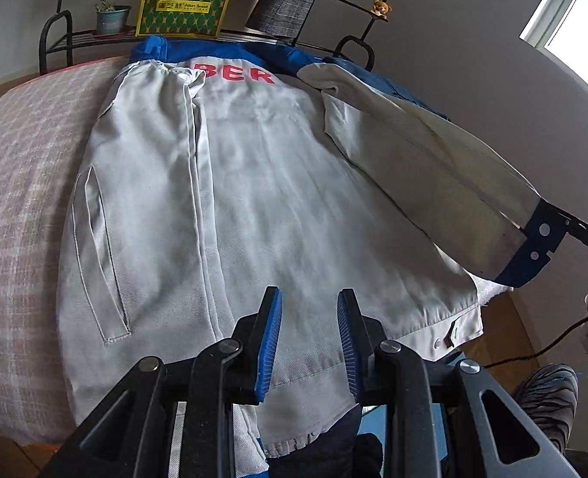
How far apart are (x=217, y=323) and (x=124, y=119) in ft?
0.82

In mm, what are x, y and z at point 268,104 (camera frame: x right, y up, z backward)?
(-43, 210, -379)

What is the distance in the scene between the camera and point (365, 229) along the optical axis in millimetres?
286

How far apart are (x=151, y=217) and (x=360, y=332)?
189mm

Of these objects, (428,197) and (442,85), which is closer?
(428,197)

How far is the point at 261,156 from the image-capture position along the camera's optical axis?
0.30 meters

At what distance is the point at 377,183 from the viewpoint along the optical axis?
13.45 inches

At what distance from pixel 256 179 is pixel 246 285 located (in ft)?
0.40

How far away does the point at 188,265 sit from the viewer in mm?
187

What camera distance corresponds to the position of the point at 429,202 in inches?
12.22

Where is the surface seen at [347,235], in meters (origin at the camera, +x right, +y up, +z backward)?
(0.055, 0.003, -0.272)

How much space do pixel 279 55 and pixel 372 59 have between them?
82.5 cm

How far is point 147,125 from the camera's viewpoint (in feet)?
0.83

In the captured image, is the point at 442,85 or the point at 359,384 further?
the point at 442,85

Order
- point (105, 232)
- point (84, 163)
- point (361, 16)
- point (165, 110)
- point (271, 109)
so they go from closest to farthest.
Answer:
point (105, 232) → point (84, 163) → point (165, 110) → point (271, 109) → point (361, 16)

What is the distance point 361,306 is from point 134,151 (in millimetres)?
267

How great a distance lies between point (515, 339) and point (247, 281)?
1156 mm

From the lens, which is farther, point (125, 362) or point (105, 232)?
point (105, 232)

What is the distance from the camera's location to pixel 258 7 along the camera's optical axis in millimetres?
652

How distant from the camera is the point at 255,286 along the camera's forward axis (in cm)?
20.6

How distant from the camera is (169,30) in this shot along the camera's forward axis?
668 mm

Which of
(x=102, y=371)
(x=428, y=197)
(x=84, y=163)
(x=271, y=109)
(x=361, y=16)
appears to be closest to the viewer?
(x=102, y=371)

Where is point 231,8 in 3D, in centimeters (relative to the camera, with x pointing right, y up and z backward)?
(-31.2, 107.0, -87.1)
